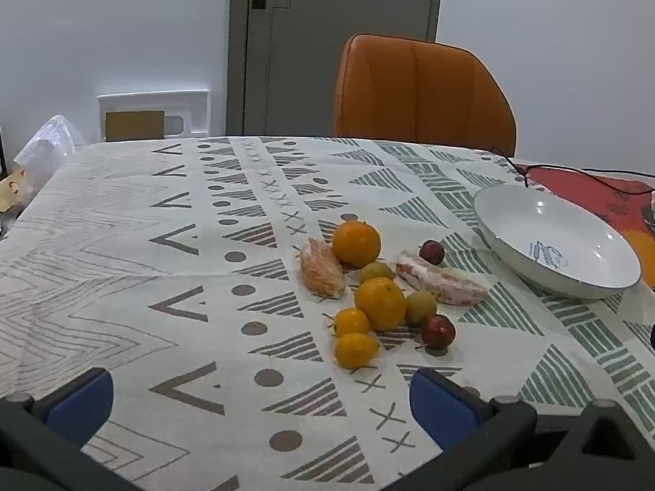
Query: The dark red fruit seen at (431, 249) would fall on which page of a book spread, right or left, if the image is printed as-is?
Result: Right
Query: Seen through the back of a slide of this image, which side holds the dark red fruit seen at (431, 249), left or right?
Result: Left
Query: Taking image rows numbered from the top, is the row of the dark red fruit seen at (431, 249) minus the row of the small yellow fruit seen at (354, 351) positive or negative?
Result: Negative
